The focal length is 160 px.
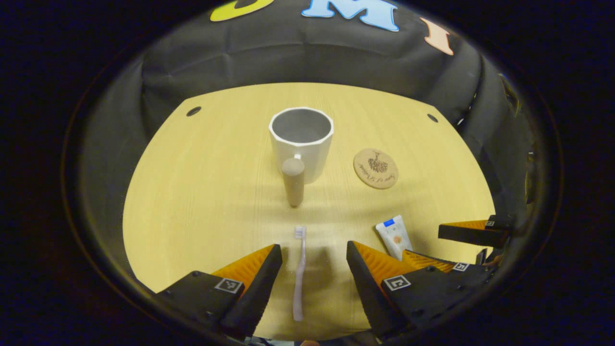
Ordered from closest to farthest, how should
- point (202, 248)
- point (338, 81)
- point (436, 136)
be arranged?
1. point (202, 248)
2. point (436, 136)
3. point (338, 81)

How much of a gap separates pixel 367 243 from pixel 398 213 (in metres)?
0.079

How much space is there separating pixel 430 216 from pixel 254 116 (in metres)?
0.445

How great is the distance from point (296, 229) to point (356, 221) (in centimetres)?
8.6

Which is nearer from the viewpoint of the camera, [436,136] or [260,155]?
[260,155]

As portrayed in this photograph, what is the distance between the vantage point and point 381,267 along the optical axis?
0.083m

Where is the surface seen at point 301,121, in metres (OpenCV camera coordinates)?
(-0.010, -0.091, 0.207)

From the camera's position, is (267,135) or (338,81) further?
(338,81)

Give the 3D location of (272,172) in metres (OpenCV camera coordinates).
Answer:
(-0.058, -0.008, 0.240)

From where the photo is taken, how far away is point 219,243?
0.559 ft

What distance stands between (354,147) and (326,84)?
13.27 inches

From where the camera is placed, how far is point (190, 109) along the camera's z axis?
354mm

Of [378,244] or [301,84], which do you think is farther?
[301,84]

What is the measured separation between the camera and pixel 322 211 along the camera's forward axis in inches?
8.24

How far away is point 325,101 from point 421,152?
289 mm

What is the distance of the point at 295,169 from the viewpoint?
131mm

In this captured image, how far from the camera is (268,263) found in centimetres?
10.2

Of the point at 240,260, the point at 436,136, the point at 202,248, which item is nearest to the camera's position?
the point at 240,260

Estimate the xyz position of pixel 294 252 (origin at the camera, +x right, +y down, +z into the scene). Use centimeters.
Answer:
(-1.8, 11.0, 17.6)

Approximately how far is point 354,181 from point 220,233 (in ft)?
0.730

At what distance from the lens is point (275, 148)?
17.8 cm

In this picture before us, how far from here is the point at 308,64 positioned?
393 mm

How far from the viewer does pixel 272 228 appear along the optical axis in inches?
7.54
